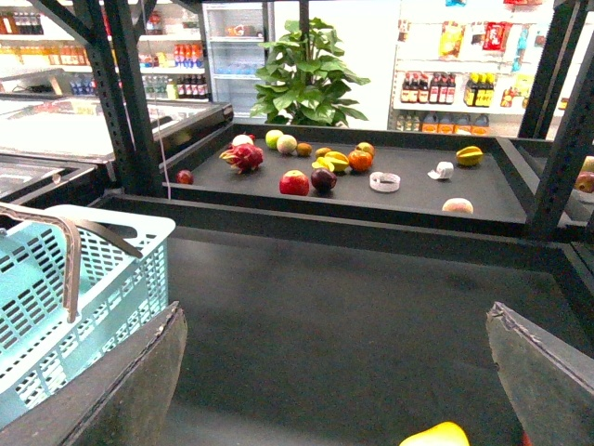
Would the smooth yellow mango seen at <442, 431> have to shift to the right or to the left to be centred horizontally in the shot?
left

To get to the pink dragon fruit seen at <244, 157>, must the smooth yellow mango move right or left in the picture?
left

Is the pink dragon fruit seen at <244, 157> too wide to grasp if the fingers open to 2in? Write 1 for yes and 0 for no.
1

